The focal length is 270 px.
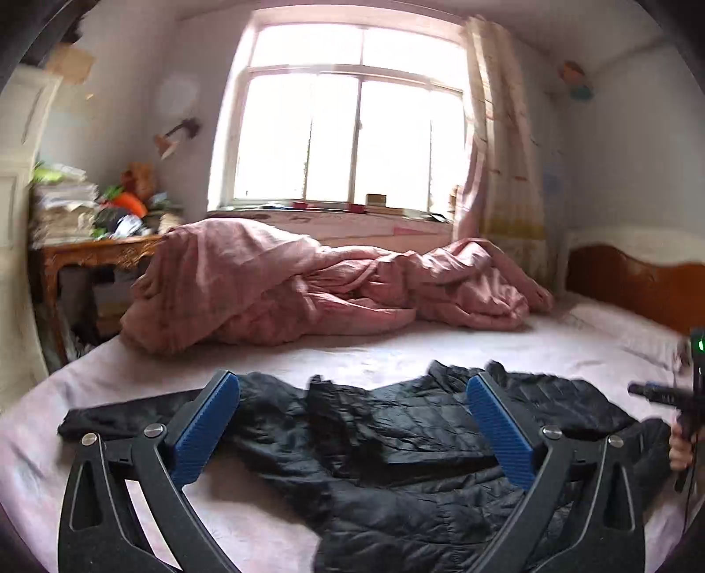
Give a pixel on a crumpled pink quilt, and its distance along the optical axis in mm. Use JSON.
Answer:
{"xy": [307, 287], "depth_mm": 661}

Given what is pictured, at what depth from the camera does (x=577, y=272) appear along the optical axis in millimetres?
1226

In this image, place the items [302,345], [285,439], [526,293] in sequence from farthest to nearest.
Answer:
[526,293]
[302,345]
[285,439]

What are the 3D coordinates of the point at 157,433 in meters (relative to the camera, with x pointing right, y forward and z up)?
(-0.060, 0.060, -0.043)

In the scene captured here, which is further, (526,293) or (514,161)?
(514,161)

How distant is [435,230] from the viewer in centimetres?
136.6

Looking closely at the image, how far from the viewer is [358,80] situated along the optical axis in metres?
1.311

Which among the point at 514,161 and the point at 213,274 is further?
the point at 514,161

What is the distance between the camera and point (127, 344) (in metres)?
0.440

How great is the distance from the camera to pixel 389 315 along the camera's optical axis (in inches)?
27.65

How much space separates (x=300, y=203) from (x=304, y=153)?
1.088 feet

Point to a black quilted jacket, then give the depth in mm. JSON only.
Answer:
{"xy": [397, 444], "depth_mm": 262}

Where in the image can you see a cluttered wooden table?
(88,251)

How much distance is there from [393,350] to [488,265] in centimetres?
62.4

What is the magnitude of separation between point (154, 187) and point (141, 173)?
133 mm

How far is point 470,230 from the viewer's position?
48.80 inches

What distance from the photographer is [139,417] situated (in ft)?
0.803

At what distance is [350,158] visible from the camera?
1.426 metres

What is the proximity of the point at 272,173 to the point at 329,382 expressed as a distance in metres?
1.431

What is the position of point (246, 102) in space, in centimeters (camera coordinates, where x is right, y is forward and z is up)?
(-65.6, 128.8, 120.4)
